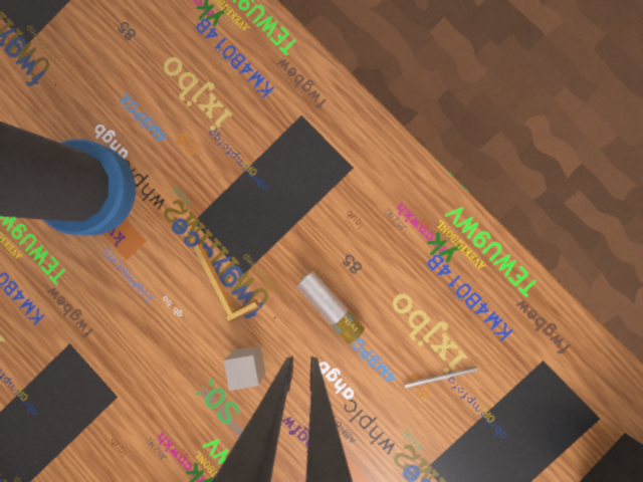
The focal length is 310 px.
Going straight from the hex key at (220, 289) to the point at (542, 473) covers 13.3 inches.
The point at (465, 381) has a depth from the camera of 11.3 inches.
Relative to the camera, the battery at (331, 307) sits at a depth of 10.7 inches.
